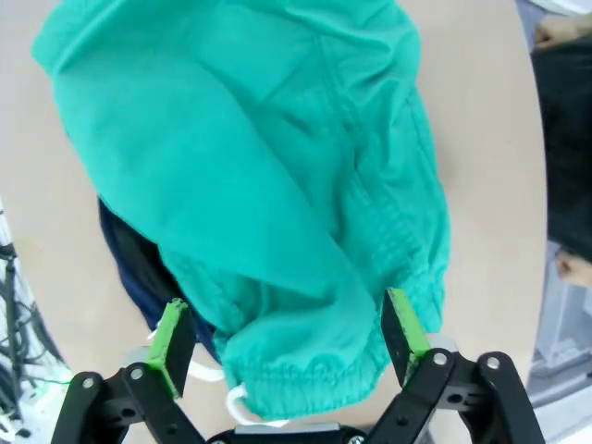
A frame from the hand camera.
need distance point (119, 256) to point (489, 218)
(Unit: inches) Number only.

13.5

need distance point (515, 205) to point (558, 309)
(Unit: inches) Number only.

54.5

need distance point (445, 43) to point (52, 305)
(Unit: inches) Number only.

19.9

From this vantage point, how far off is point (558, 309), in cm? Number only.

117.0

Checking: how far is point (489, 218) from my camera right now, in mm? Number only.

277

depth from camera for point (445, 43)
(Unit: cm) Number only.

23.6

